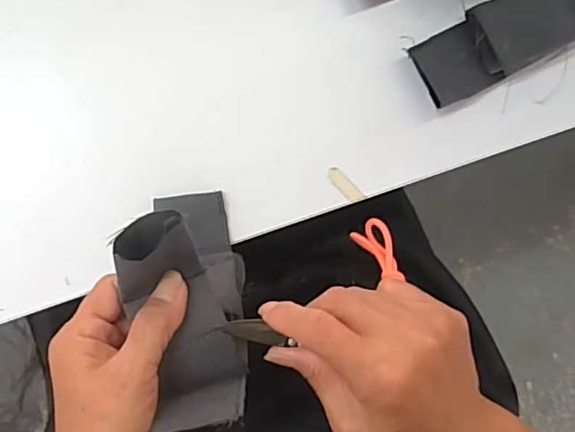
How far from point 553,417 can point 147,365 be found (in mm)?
1200

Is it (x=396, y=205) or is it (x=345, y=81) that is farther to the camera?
(x=396, y=205)

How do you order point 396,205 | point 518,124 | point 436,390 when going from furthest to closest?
point 396,205, point 518,124, point 436,390

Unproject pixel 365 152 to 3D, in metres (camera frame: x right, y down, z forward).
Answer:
(0.049, -0.040, 0.372)

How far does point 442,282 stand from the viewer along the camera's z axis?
1.529ft

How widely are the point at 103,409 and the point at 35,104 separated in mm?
194

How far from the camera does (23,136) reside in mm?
340

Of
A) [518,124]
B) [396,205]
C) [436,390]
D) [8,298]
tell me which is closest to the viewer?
[436,390]

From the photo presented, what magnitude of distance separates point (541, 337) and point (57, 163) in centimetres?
113.7

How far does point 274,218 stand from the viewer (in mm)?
364

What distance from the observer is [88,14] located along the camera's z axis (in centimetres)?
35.0

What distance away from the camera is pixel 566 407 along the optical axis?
1.218 m

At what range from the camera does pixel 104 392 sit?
24.8 centimetres

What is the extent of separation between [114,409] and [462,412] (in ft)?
0.521

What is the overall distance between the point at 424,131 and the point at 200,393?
21.9 cm

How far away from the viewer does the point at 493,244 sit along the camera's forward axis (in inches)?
47.30

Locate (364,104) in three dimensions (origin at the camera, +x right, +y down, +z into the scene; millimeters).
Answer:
(48, -70, 371)

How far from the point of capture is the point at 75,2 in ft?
1.144

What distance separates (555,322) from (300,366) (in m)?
1.101

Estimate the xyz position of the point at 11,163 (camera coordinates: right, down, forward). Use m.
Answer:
(-0.167, -0.031, 0.340)

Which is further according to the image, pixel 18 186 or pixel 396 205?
pixel 396 205

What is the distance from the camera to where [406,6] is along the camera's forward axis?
37.6 cm

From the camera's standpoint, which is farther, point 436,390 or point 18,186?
point 18,186
